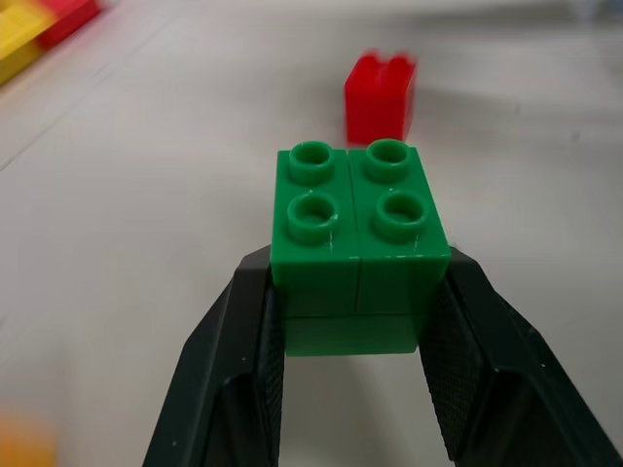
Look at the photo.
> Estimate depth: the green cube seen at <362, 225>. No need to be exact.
0.07 m
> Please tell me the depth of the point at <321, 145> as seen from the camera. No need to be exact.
0.09 m
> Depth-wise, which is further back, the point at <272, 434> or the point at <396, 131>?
The point at <396, 131>
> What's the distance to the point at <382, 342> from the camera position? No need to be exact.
0.09 m
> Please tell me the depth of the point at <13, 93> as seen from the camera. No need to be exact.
0.30 m
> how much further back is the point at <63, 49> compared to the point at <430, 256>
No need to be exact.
0.28 m
